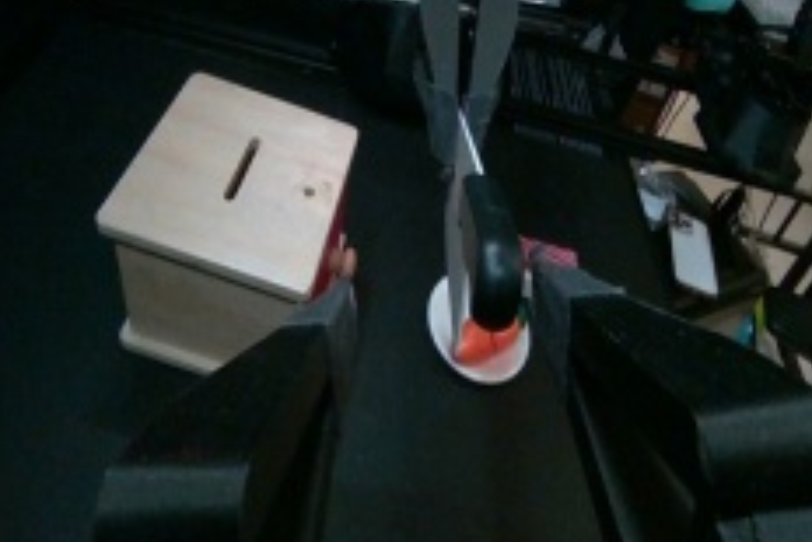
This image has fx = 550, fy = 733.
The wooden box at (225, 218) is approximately 14.7 centimetres in width.
